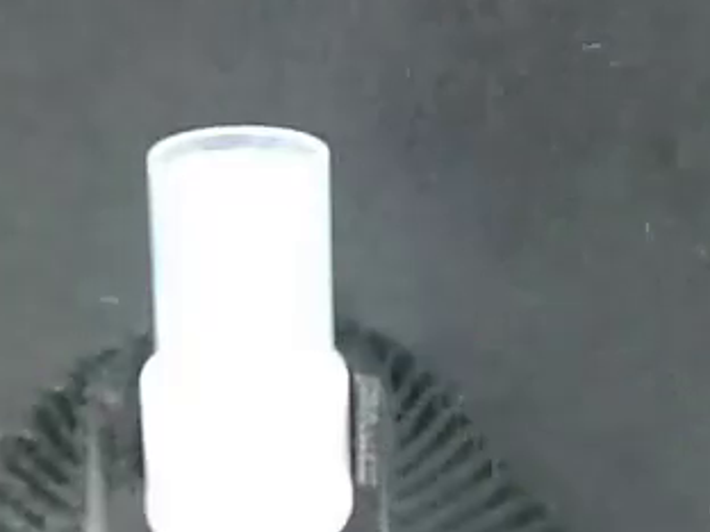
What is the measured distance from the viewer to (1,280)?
0.195 meters

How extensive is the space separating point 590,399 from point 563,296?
0.025m

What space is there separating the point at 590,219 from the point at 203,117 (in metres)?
0.084

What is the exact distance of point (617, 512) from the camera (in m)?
0.239

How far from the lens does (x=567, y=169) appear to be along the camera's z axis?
0.702ft

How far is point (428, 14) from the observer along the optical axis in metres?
0.199

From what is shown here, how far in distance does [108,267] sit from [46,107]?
33 millimetres

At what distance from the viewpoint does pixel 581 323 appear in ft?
0.736

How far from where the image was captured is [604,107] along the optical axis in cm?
21.2

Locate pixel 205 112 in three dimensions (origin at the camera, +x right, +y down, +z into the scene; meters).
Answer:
(-0.028, -0.029, 0.195)

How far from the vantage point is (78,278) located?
0.199 metres

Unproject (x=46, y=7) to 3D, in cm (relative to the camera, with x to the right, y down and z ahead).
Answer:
(-5.6, -4.7, 18.3)

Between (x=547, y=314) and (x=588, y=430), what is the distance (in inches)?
1.17

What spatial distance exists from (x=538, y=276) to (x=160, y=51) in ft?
0.297

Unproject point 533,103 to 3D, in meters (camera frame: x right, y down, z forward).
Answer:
(0.036, -0.033, 0.209)

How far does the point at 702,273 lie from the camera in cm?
22.8

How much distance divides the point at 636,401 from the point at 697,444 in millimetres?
19

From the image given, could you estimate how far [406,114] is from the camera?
0.204 meters
